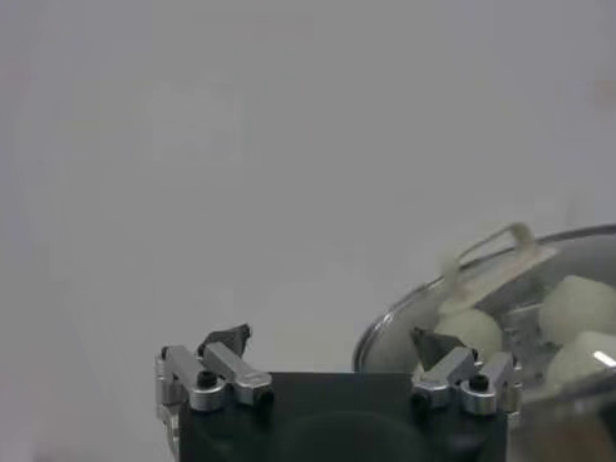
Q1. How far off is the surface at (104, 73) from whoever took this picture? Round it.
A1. About 68cm from the camera.

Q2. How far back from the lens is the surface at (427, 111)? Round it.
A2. Depth: 71cm.

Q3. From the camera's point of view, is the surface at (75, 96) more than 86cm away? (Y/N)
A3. N

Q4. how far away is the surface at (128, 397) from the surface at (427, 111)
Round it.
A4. 70cm or so.

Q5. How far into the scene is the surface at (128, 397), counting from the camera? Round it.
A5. 70cm.

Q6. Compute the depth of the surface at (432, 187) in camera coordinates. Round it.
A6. Around 71cm.

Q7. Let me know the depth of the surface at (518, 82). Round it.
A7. Approximately 71cm.

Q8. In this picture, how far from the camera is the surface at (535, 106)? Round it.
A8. Estimated at 72cm.

